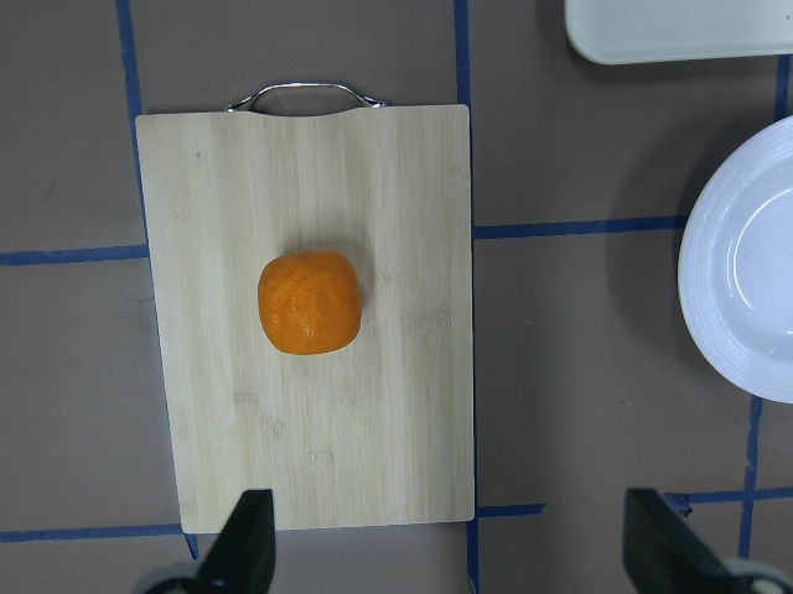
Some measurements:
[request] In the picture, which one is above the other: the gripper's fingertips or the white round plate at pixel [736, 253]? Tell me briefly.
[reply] In the picture, the white round plate at pixel [736, 253] is above the gripper's fingertips.
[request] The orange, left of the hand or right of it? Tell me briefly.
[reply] Hmm, left.
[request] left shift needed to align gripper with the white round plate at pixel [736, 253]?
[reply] no
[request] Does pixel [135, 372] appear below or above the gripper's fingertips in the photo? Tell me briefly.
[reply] In the photo, pixel [135, 372] is above the gripper's fingertips.
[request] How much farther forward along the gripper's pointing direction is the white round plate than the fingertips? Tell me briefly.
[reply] 11.4 inches.
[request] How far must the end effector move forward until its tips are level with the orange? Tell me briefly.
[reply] Looks like 8.4 inches.
